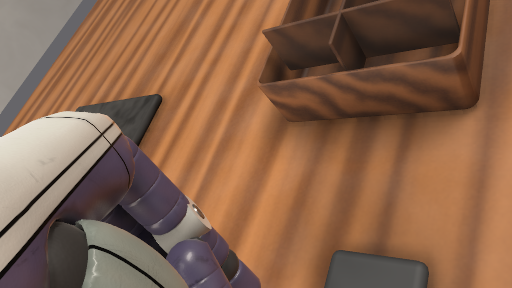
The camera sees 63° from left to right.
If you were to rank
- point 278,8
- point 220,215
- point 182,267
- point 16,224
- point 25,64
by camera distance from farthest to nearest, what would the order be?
1. point 25,64
2. point 278,8
3. point 220,215
4. point 182,267
5. point 16,224

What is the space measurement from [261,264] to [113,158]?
0.228 meters

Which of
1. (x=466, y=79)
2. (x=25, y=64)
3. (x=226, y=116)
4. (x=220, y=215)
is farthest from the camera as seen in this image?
(x=25, y=64)

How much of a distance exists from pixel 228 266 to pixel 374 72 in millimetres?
187

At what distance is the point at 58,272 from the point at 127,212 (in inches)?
3.11

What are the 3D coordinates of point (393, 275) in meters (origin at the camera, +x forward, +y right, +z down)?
(0.239, 0.078, 0.075)

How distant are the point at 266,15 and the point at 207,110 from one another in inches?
5.69

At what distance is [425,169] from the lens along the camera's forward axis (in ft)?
0.934

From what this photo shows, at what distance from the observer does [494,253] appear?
0.234m

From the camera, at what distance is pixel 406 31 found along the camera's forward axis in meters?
0.299

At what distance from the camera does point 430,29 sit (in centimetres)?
29.0

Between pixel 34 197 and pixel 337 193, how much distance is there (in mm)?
259

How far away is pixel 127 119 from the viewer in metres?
0.536

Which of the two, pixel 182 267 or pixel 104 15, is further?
pixel 104 15

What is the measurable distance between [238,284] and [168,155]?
32.3 cm

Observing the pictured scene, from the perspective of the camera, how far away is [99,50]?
0.785 metres

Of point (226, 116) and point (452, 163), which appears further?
point (226, 116)

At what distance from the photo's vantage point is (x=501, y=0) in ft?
1.079

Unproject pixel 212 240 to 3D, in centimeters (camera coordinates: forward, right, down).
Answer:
(14.9, -1.5, 3.4)

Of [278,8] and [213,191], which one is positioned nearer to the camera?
[213,191]

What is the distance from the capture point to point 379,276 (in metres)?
0.243

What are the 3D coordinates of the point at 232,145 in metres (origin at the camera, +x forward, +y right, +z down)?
(0.413, -0.023, 0.001)

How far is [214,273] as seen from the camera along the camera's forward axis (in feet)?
0.429
